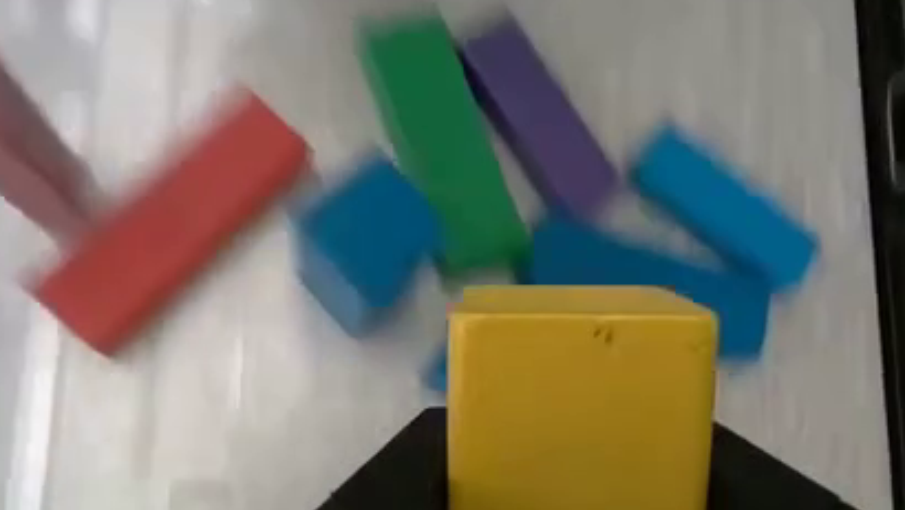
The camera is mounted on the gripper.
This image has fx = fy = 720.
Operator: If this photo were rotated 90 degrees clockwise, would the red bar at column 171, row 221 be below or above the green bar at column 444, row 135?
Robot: above
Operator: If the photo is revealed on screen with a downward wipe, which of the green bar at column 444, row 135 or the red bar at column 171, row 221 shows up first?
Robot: the green bar
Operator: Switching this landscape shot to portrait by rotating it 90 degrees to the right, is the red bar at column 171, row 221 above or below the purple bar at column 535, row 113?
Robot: above
